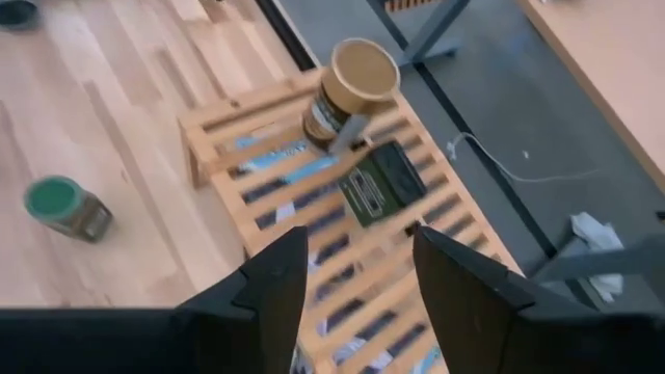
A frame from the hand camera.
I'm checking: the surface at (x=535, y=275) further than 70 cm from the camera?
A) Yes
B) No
A) Yes
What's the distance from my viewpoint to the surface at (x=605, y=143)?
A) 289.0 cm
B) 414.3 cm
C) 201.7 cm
C) 201.7 cm
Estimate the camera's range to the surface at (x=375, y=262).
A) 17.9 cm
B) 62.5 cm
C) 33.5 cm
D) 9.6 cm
C) 33.5 cm
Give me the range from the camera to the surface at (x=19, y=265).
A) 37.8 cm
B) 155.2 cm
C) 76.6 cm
A) 37.8 cm
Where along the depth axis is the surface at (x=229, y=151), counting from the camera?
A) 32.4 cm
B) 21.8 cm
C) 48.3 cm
A) 32.4 cm
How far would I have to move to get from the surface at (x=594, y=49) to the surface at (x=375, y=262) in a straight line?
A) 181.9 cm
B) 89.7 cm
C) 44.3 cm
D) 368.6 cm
B) 89.7 cm
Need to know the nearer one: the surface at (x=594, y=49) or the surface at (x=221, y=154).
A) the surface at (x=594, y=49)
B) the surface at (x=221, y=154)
B) the surface at (x=221, y=154)
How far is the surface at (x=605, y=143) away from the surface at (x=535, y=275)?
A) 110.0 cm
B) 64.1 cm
A) 110.0 cm
